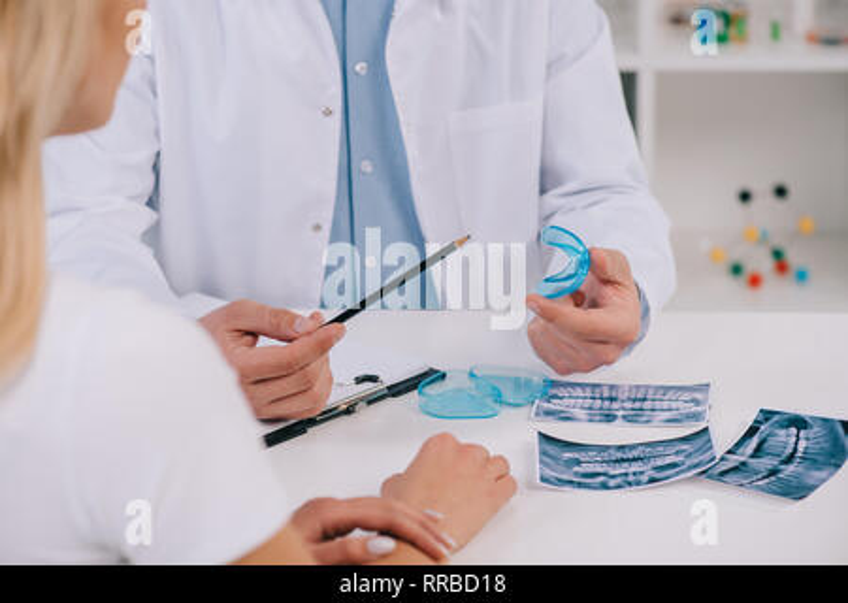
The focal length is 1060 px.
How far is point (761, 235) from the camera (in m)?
2.406
